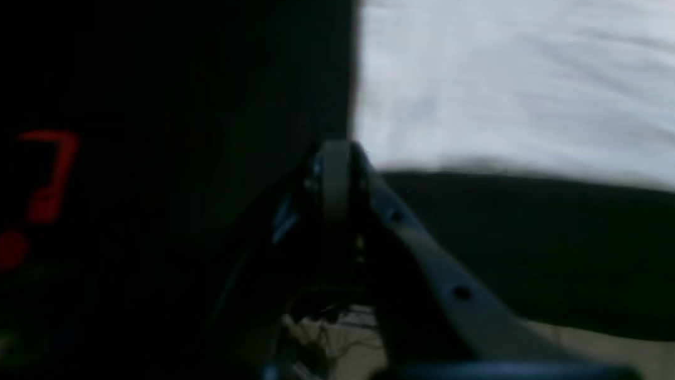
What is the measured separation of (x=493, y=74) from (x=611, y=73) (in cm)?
7.2

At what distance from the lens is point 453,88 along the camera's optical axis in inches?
8.25

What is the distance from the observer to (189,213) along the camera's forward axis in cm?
20.0

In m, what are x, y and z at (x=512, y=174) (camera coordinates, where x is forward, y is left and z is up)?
(0.199, -0.101, 0.009)

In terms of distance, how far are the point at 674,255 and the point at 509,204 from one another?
0.09 m

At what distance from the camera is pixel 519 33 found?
217mm

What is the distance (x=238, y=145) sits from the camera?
207 mm

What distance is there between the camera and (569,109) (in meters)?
0.21

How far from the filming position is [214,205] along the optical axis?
0.658 ft

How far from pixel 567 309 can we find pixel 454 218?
0.07 meters

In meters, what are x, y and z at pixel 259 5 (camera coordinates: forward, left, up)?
(0.224, 0.052, 0.123)

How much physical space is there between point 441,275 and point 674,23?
275 mm

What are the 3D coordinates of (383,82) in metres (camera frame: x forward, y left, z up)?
(0.212, -0.029, 0.067)

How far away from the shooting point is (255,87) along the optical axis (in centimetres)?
21.4

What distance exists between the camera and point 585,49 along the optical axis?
21.3 cm

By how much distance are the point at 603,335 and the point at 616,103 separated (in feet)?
0.44

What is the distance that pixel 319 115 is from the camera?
20.9 cm

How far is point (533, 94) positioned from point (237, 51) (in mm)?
187
